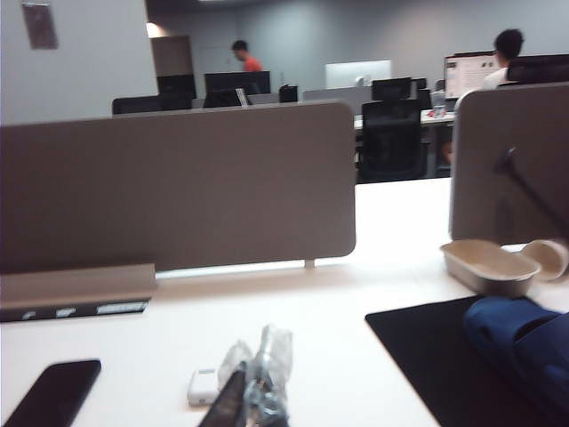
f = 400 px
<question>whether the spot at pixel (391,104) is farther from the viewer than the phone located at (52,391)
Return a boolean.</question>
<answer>true</answer>
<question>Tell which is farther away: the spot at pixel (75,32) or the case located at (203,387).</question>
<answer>the spot at pixel (75,32)</answer>
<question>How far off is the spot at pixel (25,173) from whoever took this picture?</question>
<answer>~776 millimetres</answer>
